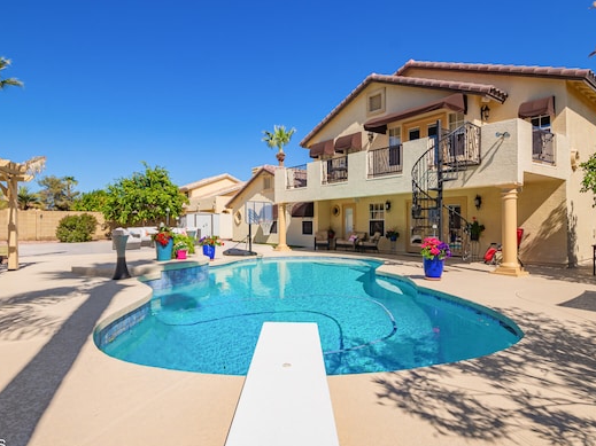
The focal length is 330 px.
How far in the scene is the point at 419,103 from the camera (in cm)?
1634

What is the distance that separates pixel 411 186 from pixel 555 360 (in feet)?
34.0

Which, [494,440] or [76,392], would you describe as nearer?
[494,440]

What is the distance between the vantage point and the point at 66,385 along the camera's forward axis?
11.4ft

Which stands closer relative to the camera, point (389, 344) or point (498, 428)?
point (498, 428)

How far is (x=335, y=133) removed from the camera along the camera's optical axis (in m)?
21.0

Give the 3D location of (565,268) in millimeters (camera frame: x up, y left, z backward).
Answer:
(-1690, -9878, -12508)

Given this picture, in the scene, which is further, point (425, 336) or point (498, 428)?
point (425, 336)

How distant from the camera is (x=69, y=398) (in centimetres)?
321

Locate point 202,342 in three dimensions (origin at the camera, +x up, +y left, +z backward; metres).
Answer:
(-2.27, 1.82, -6.34)

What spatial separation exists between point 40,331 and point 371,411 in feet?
17.2

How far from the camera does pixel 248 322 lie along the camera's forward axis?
24.7ft

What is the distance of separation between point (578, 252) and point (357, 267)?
868cm

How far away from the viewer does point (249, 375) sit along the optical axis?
295cm

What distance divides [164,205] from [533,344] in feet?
97.0

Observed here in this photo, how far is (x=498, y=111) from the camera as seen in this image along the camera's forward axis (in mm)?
14565

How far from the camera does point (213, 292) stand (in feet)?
34.7

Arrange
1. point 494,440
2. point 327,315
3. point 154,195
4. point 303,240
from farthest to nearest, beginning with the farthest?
point 154,195 → point 303,240 → point 327,315 → point 494,440

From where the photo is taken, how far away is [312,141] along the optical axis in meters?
22.8

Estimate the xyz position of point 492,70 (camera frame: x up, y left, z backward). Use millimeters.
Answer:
(6685, -8479, -14719)

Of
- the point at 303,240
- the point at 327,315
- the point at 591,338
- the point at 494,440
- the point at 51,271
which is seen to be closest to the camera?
the point at 494,440

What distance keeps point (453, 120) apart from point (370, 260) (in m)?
7.39

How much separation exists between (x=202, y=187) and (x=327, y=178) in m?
26.3
